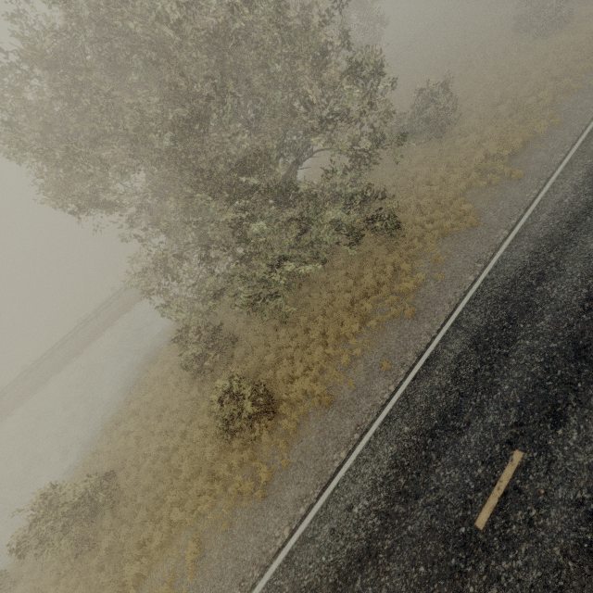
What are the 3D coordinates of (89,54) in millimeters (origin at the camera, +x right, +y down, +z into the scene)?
(-8349, -9768, 11953)

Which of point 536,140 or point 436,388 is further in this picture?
point 536,140

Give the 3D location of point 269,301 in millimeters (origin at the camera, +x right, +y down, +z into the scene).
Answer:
(-1289, 240, 13984)

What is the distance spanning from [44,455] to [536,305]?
2947cm

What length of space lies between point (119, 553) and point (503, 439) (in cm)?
1451

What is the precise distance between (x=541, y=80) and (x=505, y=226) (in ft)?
50.6

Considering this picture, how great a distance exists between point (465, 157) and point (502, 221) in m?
7.42

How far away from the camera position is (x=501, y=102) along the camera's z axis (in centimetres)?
2123

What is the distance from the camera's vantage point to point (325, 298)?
54.1 ft

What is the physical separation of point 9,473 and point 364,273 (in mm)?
28088

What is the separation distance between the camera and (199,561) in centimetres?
1033

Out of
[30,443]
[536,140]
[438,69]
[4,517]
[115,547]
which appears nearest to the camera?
[115,547]

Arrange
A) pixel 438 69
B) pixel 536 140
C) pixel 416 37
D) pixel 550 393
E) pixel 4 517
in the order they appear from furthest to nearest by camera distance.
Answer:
1. pixel 416 37
2. pixel 438 69
3. pixel 4 517
4. pixel 536 140
5. pixel 550 393

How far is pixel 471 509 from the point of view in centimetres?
764

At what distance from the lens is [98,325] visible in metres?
30.0

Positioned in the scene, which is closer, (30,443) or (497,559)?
(497,559)

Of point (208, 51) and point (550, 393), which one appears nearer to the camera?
point (550, 393)

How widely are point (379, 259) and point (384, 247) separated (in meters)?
1.00

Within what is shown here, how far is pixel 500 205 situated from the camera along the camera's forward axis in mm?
14633
